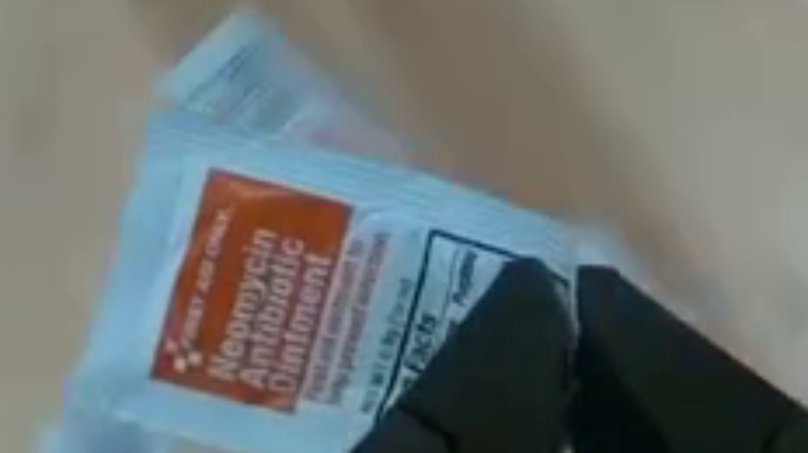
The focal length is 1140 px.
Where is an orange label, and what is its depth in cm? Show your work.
Position in the image: (249, 304)
Edges: (223, 394), (280, 185)
Size in the image = sqrt((280 - 223)^2 + (394 - 185)^2) = 217 px
Actual size: about 2.1 cm
Depth = focal length * actual size / size in the image = 1140 * 2.1 / 217 = 11.0 cm
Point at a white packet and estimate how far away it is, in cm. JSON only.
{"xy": [308, 256], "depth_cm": 11.0}
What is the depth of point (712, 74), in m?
0.24
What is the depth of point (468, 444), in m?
0.07
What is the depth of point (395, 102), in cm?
25.6
